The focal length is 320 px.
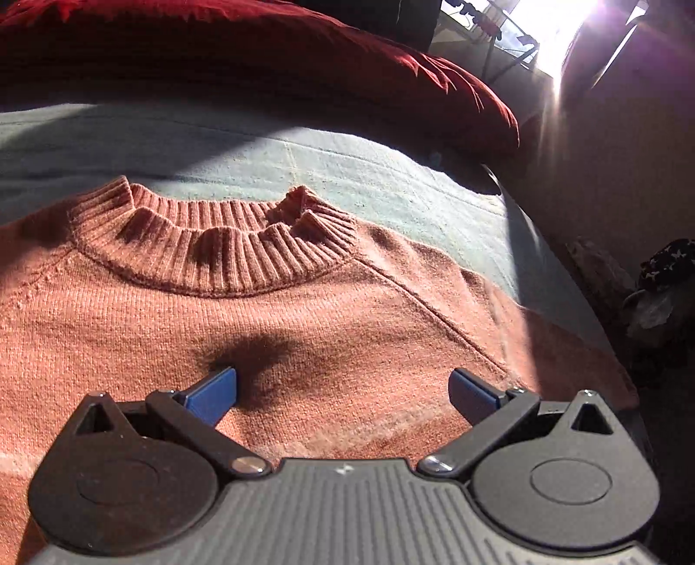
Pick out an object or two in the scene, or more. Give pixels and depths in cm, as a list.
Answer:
- bed (347, 165): 33.2 cm

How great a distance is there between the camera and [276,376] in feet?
0.467

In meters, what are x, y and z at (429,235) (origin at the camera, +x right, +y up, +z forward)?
(0.083, 0.056, 0.304)

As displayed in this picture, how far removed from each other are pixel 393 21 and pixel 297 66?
1.004 m

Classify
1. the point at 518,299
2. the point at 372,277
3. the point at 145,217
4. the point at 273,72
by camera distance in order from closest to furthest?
the point at 145,217 → the point at 372,277 → the point at 518,299 → the point at 273,72

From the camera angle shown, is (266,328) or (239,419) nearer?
(239,419)

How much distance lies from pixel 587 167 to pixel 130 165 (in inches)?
70.06

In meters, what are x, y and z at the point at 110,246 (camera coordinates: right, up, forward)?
(-0.125, 0.025, 0.139)

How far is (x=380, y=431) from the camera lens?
144 millimetres

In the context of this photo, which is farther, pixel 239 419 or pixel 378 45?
pixel 378 45

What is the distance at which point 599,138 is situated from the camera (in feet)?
3.621

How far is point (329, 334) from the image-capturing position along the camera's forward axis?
0.558 feet

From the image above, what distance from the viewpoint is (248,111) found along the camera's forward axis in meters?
0.329

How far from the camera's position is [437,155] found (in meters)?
0.539

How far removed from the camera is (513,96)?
62.41 inches

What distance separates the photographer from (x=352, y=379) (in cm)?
15.9

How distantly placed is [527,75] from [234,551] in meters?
2.347

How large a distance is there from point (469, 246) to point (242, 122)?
28.5cm
